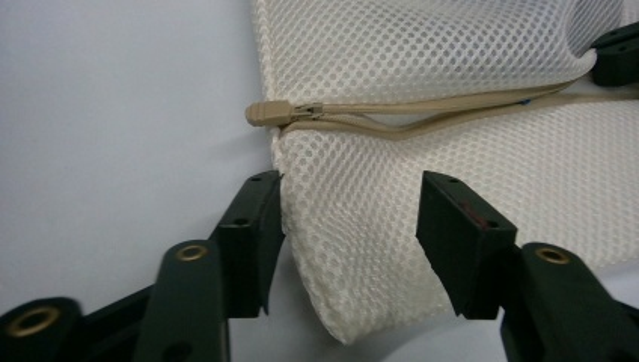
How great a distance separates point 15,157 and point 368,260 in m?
0.142

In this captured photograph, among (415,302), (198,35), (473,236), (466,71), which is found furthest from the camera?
(198,35)

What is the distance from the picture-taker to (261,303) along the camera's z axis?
0.074 m

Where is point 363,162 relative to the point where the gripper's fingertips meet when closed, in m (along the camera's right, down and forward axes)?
(0.006, -0.013, 0.009)

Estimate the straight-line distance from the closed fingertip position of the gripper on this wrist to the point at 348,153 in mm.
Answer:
18

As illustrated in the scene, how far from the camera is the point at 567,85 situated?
0.170 metres

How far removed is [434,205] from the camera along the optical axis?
3.47 inches

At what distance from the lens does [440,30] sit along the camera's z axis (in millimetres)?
125

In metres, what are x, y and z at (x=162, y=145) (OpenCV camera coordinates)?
(-0.066, -0.015, 0.138)

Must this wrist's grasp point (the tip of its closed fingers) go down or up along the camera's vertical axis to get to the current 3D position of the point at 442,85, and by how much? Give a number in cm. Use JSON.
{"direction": "up", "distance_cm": 4.4}

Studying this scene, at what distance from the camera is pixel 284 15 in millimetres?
149

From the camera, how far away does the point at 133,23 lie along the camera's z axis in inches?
6.97

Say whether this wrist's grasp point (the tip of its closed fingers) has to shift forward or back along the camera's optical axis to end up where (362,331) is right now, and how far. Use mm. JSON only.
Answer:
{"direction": "back", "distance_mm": 22}

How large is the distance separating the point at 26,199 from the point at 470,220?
15.0 centimetres

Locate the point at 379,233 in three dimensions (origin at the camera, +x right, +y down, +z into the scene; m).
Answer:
(0.020, 0.017, 0.108)

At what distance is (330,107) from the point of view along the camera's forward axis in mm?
118

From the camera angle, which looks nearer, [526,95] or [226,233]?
[226,233]

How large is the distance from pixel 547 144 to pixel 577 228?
4.6 centimetres

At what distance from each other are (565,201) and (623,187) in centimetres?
3.6

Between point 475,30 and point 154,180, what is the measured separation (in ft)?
0.483

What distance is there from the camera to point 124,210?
0.122 meters

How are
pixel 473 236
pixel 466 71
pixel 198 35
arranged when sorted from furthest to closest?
pixel 198 35 > pixel 466 71 > pixel 473 236

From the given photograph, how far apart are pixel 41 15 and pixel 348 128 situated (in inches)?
7.06

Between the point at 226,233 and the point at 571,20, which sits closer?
the point at 226,233

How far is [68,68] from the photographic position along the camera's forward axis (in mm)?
156

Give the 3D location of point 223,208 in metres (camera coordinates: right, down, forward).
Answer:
(-0.036, 0.011, 0.126)

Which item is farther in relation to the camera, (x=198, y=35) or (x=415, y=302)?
(x=198, y=35)
